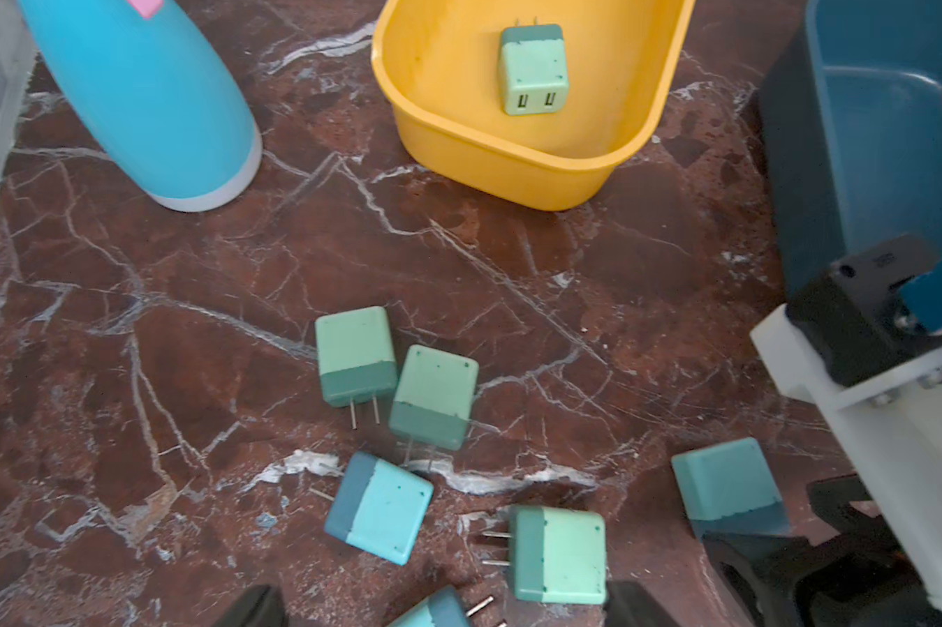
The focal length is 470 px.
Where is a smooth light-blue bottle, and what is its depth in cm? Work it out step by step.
Location: (145, 81)
Edges: (65, 95), (181, 10)
Apparent size = sqrt((181 - 65)**2 + (95 - 10)**2) = 144 px
Actual size ~ 6.8 cm
Depth = focal length * actual size / apparent size = 470 * 6.8 / 144 = 22.2 cm
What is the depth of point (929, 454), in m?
0.137
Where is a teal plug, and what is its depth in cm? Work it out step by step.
Location: (531, 61)
Edges: (499, 72), (566, 67)
Apparent size = sqrt((566 - 499)**2 + (72 - 67)**2) = 67 px
Actual size ~ 4.3 cm
Depth = focal length * actual size / apparent size = 470 * 4.3 / 67 = 30.2 cm
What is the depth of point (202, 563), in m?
0.254
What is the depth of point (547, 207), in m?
0.295
